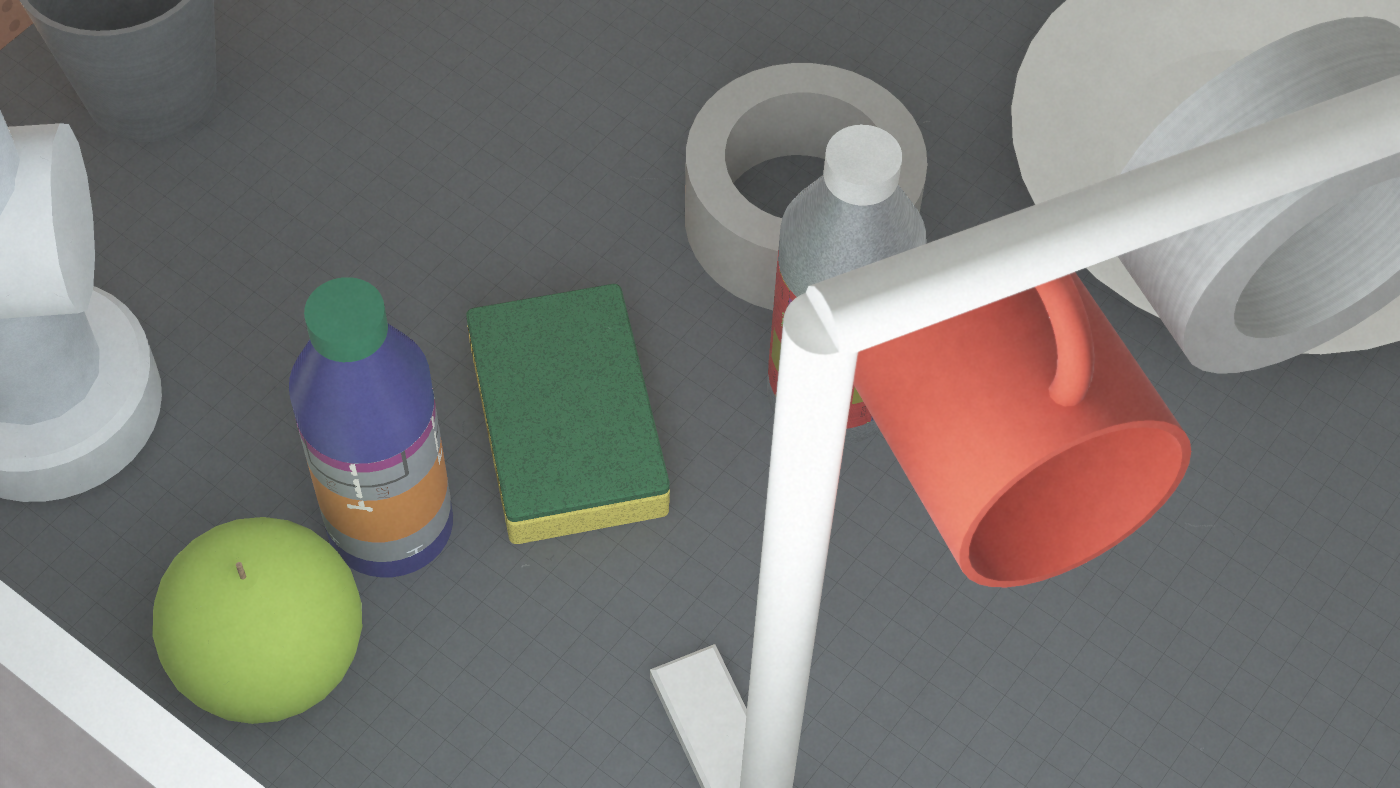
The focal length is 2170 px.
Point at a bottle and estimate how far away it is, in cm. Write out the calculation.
Position in the image: (370, 433)
Edge pixels: (301, 438), (436, 415)
Apparent size = √((436 − 301)² + (438 − 415)²) = 137 px
Actual size ≈ 5.4 cm
Depth = focal length × actual size ÷ apparent size = 2170 × 5.4 ÷ 137 = 85.5 cm
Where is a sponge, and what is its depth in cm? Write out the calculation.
Position in the image: (567, 414)
Edge pixels: (487, 428), (647, 396)
Apparent size = √((647 − 487)² + (428 − 396)²) = 163 px
Actual size ≈ 7.2 cm
Depth = focal length × actual size ÷ apparent size = 2170 × 7.2 ÷ 163 = 95.9 cm
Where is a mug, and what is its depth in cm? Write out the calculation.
Position in the image: (1017, 415)
Edge pixels: (915, 490), (1135, 362)
Apparent size = √((1135 − 915)² + (490 − 362)²) = 255 px
Actual size ≈ 7.4 cm
Depth = focal length × actual size ÷ apparent size = 2170 × 7.4 ÷ 255 = 63.0 cm
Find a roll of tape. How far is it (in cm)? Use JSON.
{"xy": [1318, 258], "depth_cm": 71.2}
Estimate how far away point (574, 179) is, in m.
1.06
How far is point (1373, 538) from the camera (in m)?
0.96
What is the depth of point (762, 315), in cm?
101.9
